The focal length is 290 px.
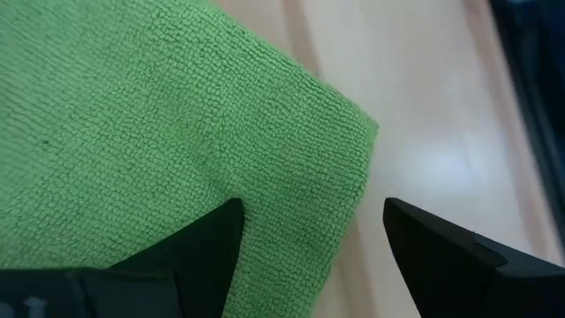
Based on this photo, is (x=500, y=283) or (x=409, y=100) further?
(x=409, y=100)

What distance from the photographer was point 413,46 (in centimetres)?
14.9

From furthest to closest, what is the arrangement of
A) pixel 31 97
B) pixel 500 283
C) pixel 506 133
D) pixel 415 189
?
pixel 506 133 → pixel 415 189 → pixel 31 97 → pixel 500 283

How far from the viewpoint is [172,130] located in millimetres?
111

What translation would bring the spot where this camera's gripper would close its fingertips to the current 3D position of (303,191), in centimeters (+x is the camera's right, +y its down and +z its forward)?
(-0.3, -0.7, 0.8)

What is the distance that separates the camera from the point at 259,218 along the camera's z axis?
11.4 centimetres

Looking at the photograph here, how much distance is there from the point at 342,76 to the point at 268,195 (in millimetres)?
65

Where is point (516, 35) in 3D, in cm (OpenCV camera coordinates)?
(14.5, -7.9, 17.8)

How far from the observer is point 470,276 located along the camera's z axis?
63 mm

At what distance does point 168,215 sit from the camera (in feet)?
0.35

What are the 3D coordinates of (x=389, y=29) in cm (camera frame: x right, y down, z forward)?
(5.4, -6.8, 14.6)

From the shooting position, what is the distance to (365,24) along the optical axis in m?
0.14

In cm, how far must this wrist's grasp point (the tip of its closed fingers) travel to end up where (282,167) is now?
2.2

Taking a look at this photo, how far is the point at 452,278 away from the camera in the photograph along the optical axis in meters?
0.07

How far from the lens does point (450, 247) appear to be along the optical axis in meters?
0.07

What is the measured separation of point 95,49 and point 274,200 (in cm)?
8.8

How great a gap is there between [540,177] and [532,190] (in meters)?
0.01

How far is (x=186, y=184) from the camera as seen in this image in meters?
0.11

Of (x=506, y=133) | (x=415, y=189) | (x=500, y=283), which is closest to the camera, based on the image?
(x=500, y=283)

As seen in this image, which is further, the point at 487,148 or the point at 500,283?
the point at 487,148

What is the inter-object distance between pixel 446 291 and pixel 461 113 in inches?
4.49

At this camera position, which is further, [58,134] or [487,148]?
[487,148]

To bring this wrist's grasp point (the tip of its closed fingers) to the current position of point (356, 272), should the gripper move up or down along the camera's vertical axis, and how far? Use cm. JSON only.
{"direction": "down", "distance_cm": 2.8}

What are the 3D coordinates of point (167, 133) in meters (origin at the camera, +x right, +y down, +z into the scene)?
(-0.046, -0.011, 0.110)

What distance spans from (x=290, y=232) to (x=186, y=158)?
0.164ft

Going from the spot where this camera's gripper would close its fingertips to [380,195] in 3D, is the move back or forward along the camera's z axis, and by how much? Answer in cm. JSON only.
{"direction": "forward", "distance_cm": 2.0}

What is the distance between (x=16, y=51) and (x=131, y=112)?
0.04 meters
